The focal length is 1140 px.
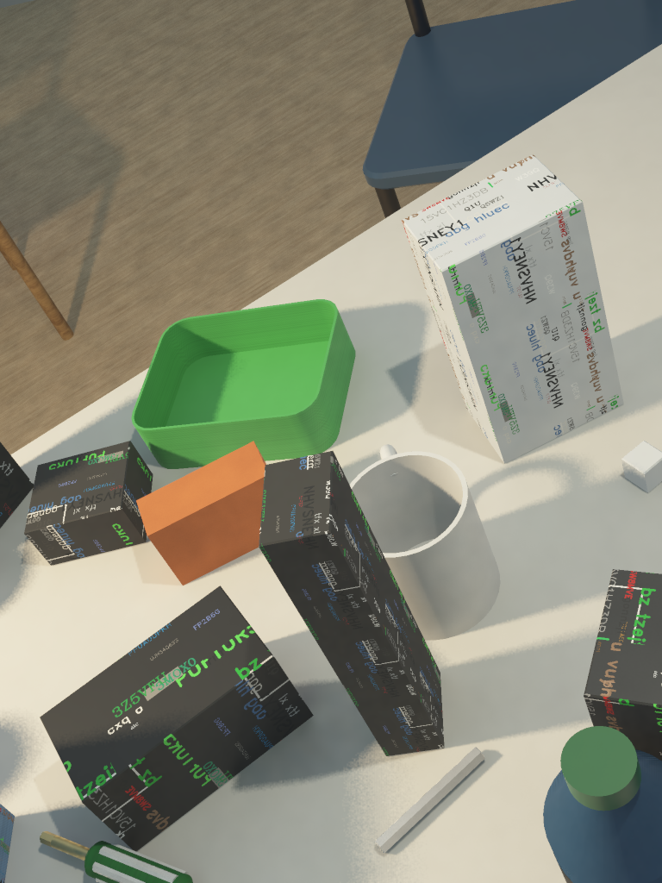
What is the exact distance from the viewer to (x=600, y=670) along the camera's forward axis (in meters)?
0.50

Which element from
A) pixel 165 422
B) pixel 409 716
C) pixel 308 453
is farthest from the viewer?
pixel 165 422

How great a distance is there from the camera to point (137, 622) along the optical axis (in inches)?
31.53

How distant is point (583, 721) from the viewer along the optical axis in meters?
0.64

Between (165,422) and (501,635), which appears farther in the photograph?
(165,422)

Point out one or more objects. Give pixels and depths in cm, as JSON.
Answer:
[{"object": "mug", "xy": [416, 516], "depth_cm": 74.2}, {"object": "box", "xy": [351, 601], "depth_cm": 55.5}]

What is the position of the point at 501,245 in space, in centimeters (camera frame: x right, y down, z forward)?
(10.0, -11.5, 67.0)

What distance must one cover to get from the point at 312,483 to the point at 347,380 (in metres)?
0.36

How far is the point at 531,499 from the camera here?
0.76m

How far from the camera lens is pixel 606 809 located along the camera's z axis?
450mm

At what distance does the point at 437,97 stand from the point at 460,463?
1.14 meters

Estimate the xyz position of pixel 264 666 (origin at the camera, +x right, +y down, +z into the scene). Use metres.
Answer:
(-0.038, 0.130, 0.655)

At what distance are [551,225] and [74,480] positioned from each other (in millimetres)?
404

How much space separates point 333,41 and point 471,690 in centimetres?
264.0

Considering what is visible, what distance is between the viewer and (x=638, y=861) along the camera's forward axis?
1.512 ft

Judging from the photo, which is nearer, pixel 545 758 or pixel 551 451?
pixel 545 758

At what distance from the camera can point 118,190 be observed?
2.87 m

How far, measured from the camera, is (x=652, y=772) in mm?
472
